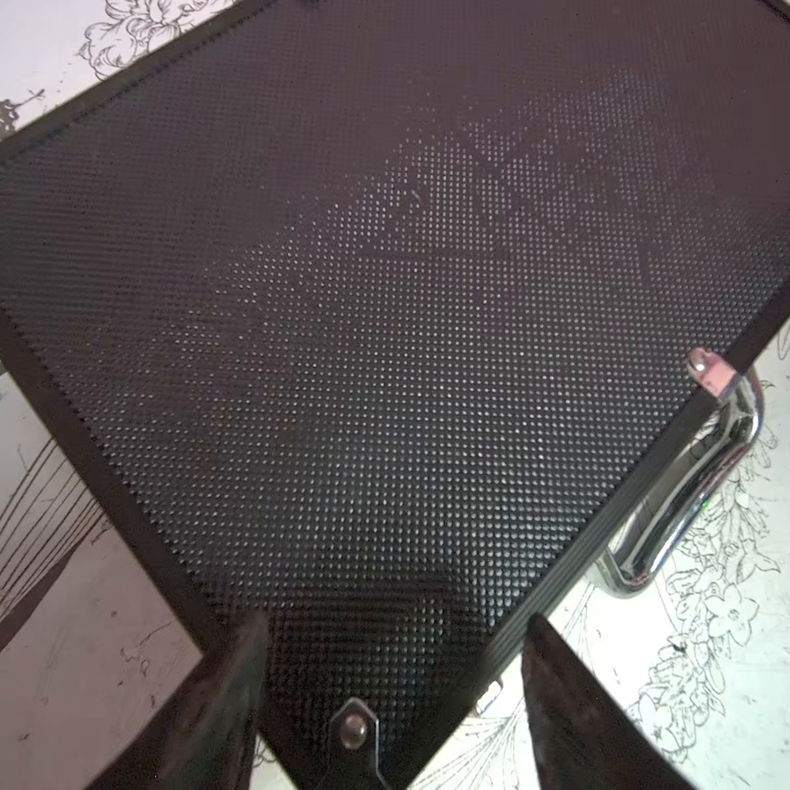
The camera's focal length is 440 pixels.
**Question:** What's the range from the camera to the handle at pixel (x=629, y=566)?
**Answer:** roughly 172 millimetres

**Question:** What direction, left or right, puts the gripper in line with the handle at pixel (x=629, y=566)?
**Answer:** right

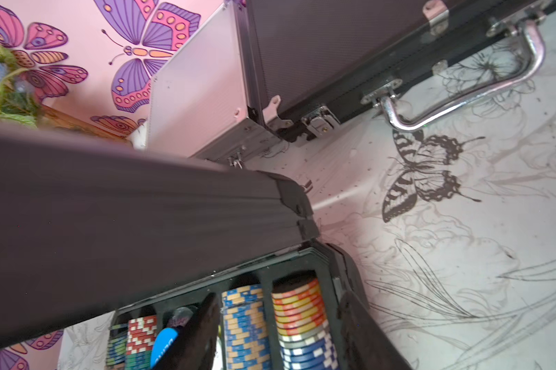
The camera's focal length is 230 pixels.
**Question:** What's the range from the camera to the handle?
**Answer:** roughly 158 millimetres

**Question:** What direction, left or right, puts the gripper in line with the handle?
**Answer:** right

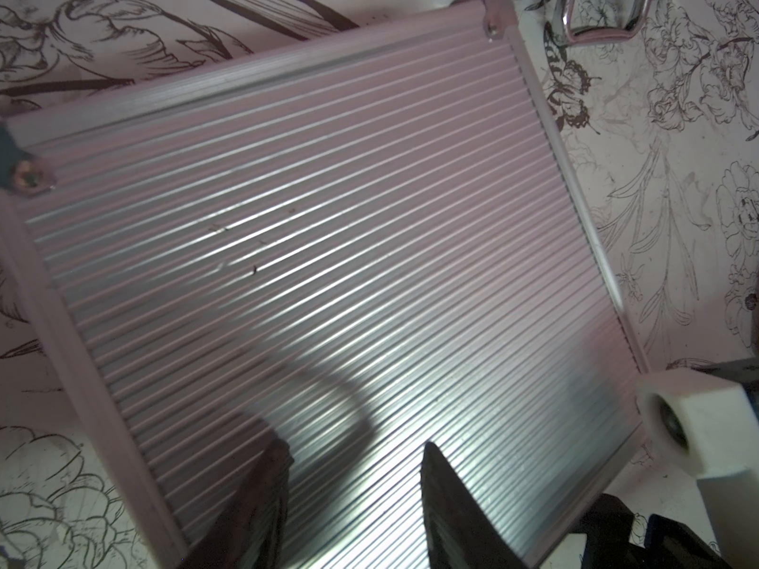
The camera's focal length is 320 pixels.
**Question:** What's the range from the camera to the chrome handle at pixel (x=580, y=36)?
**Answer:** roughly 240 millimetres

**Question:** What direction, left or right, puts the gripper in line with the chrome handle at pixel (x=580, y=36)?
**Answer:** right

